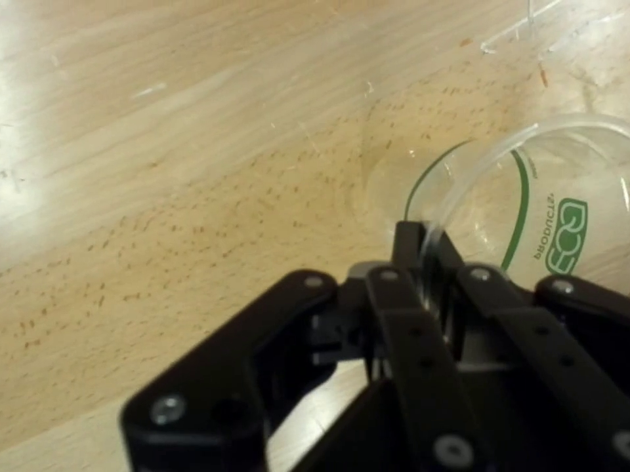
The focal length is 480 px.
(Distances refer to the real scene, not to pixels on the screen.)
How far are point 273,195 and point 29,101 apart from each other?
12.3 centimetres

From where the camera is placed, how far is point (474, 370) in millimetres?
93

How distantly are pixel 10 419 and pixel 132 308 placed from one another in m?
0.088

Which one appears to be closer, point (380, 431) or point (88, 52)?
point (380, 431)

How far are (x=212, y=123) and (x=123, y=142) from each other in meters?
0.044

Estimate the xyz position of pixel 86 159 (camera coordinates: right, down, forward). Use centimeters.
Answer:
(-11.1, -3.7, 24.1)

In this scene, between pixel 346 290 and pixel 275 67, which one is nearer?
pixel 346 290

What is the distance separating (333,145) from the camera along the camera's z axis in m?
0.242

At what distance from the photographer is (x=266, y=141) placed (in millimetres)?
241

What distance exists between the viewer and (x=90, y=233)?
9.67 inches

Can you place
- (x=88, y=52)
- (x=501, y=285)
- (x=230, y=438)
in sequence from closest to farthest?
(x=230, y=438)
(x=501, y=285)
(x=88, y=52)

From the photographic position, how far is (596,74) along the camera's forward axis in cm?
24.3

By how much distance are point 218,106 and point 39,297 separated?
0.435 feet

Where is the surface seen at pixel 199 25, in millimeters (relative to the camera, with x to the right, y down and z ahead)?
(-55, -100, 233)

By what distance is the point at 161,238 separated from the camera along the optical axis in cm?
24.6

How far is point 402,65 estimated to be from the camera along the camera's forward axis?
0.237 meters

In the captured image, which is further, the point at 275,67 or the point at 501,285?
the point at 275,67

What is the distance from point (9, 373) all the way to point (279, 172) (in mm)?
173

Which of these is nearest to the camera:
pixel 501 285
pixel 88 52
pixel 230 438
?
pixel 230 438

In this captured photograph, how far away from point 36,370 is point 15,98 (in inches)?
5.37

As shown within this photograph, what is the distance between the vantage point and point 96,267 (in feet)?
0.814

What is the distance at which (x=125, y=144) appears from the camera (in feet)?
0.787

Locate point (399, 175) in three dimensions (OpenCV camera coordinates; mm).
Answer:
(43, -31, 245)
